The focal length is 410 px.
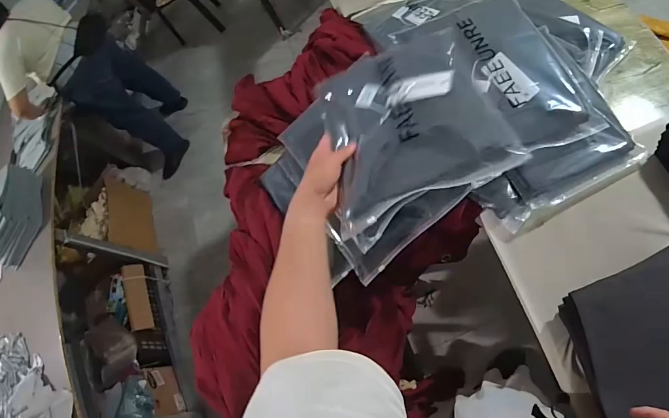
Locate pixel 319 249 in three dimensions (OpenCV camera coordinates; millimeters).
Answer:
(-21, 55, 557)

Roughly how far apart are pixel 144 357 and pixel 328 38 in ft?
4.902

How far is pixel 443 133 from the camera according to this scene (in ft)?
1.789

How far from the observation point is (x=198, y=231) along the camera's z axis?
2062 millimetres

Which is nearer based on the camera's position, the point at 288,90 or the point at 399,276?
the point at 399,276

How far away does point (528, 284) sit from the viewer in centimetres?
65.8

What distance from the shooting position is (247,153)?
1.057 meters

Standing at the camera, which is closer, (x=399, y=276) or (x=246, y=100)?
(x=399, y=276)

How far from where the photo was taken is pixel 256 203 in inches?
36.99

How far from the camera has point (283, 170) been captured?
929 mm

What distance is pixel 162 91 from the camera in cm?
224.2

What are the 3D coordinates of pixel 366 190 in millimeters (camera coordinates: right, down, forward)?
(44, -26, 563)

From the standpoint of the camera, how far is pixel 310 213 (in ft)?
1.890

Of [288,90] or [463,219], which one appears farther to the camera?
[288,90]

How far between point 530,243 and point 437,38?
0.429m

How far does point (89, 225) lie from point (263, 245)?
5.087 ft

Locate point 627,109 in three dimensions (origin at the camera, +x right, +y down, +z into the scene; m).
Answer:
(0.635, -0.265, 0.728)

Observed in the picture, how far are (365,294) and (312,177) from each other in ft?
0.971

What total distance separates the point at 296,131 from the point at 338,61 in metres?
0.230

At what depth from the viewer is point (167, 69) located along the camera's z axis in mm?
2083

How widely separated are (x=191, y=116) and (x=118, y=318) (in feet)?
3.738
